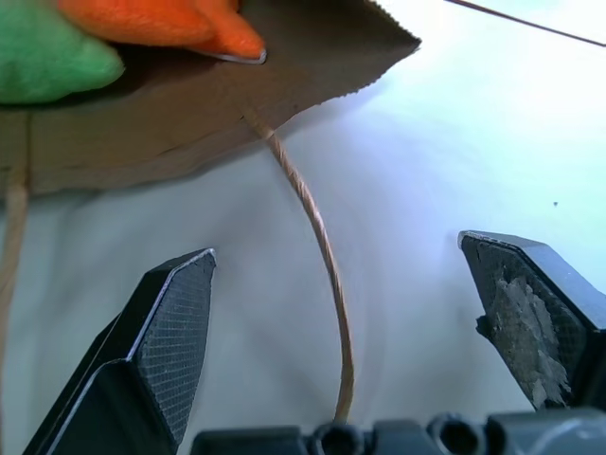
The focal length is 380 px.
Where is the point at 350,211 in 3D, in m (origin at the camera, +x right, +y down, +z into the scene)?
(0.017, -0.005, 0.122)

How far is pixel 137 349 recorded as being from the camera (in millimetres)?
61

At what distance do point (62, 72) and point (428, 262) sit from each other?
0.135m

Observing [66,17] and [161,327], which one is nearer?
[161,327]

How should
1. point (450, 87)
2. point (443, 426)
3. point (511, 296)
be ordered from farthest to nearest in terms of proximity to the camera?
point (450, 87)
point (511, 296)
point (443, 426)

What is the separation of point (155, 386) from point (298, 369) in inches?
1.66

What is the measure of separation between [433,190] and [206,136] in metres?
0.081

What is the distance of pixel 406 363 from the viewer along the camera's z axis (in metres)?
0.095

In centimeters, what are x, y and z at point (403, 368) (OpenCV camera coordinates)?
(2.7, 3.6, 9.4)

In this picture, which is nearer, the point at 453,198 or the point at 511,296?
the point at 511,296

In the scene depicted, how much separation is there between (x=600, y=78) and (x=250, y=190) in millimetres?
164

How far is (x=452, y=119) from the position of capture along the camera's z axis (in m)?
0.144

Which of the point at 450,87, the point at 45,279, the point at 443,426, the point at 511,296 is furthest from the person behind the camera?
the point at 450,87

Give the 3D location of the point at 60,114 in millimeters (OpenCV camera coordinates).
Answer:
(-86, -41, 133)

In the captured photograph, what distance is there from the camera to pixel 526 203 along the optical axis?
4.90 inches

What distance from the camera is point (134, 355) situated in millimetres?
60

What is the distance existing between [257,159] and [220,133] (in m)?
0.017

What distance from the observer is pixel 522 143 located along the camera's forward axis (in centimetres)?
13.9

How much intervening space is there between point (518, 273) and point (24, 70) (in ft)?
0.509

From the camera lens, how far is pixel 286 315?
0.343 ft

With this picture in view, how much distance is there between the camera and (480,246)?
0.302 feet

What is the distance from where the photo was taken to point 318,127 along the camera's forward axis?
0.445ft
